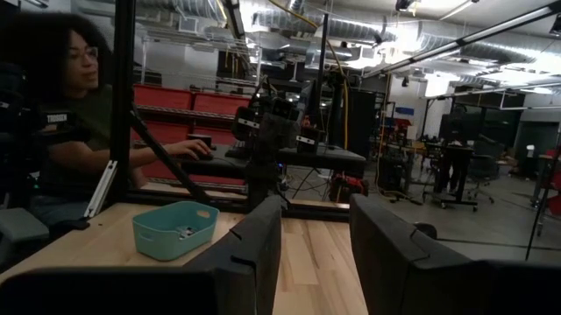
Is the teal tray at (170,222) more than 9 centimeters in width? yep
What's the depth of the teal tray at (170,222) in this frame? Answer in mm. 587
